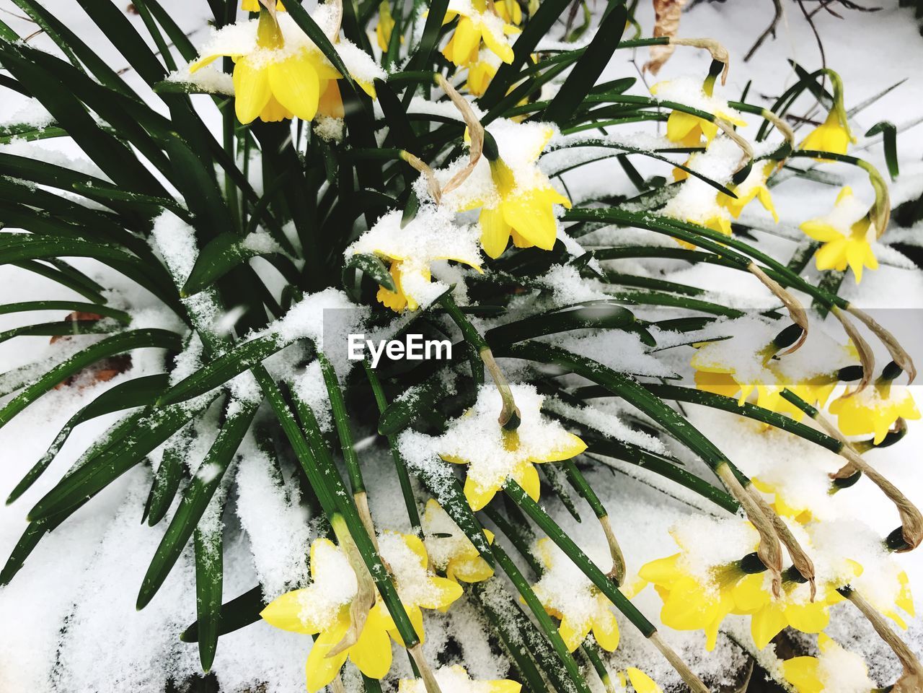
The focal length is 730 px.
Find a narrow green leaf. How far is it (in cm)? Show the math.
Position in the image: (196, 502)
Edge pixels: (142, 607), (247, 402)
Size in pixels = √((247 − 142)² + (607 − 402)²) = 230 px
Actual size ≈ 8.6 cm
Depth = focal length × actual size ÷ size in pixels = 730 × 8.6 ÷ 230 = 27.3 cm
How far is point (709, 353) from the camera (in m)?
0.333
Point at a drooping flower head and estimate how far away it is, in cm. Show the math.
Position in the image: (282, 68)
Edge pixels: (200, 53), (374, 88)
Size in pixels = √((374 − 200)² + (88 − 53)²) = 177 px
Actual size ≈ 6.1 cm
Depth = focal length × actual size ÷ size in pixels = 730 × 6.1 ÷ 177 = 25.2 cm
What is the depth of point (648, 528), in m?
0.360
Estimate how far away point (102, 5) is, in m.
0.265
